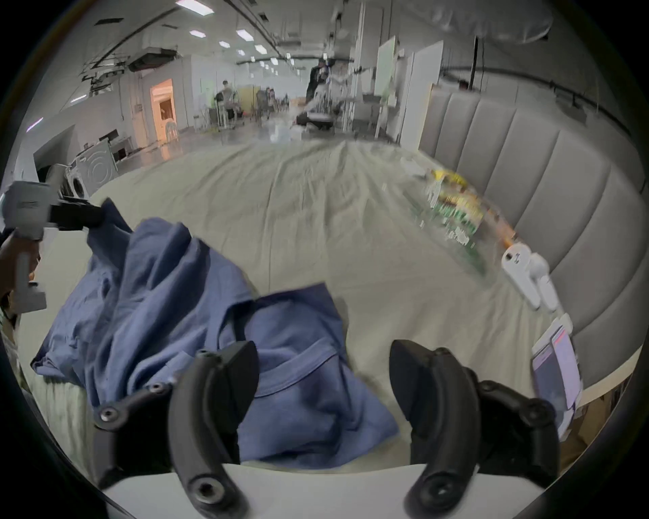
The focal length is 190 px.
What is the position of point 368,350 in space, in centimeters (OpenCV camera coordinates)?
(4.2, 8.9, 17.1)

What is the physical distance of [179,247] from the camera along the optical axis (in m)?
0.22

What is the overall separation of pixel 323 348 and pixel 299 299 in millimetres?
60

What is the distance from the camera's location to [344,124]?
3.24m

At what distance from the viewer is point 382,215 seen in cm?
32.1

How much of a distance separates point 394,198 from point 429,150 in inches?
24.33

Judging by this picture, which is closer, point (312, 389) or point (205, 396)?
point (205, 396)

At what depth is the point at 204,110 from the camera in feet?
11.48

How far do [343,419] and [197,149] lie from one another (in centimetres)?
98.3

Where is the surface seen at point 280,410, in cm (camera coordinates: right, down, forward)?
(-3.8, 12.9, 12.8)

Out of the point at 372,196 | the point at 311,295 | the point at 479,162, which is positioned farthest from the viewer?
the point at 479,162

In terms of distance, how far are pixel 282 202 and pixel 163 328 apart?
27.4 cm

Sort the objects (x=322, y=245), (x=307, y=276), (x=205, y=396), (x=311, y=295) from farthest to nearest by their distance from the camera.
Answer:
(x=322, y=245)
(x=307, y=276)
(x=311, y=295)
(x=205, y=396)

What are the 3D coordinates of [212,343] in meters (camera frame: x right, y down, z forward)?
(-0.112, 0.084, 0.159)

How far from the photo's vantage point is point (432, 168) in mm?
520

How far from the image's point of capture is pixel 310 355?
160 millimetres

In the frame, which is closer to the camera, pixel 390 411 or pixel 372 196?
pixel 390 411

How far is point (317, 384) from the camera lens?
0.15m

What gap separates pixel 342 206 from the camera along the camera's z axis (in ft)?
1.08

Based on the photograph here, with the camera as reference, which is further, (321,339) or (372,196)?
(372,196)

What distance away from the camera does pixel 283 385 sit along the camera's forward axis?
0.470ft

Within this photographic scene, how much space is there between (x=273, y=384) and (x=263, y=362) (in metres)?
0.02

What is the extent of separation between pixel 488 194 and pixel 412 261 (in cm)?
47.5
